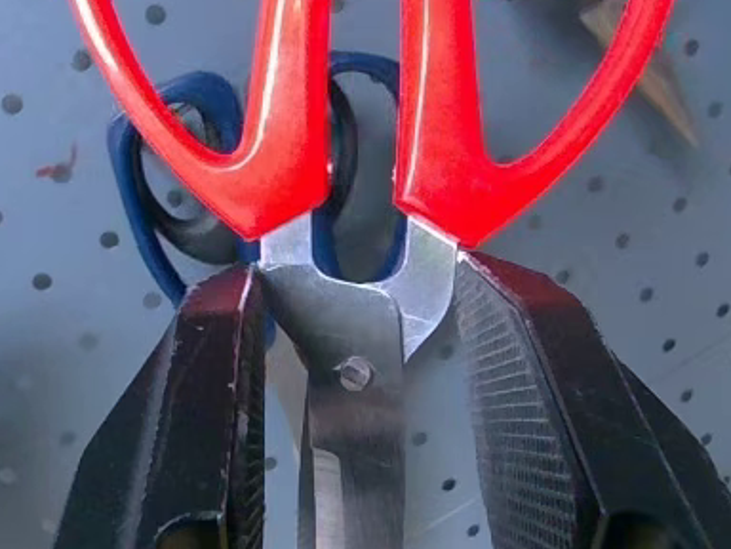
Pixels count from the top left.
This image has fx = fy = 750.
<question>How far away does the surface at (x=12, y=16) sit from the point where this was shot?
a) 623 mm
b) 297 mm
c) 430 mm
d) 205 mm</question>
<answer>d</answer>
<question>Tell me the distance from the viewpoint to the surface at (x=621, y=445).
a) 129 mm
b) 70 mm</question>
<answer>b</answer>
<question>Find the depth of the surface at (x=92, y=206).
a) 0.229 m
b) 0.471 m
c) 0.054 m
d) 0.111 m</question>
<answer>a</answer>
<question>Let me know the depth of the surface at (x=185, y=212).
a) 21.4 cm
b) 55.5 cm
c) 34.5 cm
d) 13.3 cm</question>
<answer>a</answer>
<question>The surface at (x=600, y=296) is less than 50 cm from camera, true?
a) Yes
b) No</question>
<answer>a</answer>
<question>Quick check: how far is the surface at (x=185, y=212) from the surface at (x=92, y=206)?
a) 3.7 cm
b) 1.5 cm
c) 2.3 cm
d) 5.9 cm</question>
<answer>a</answer>
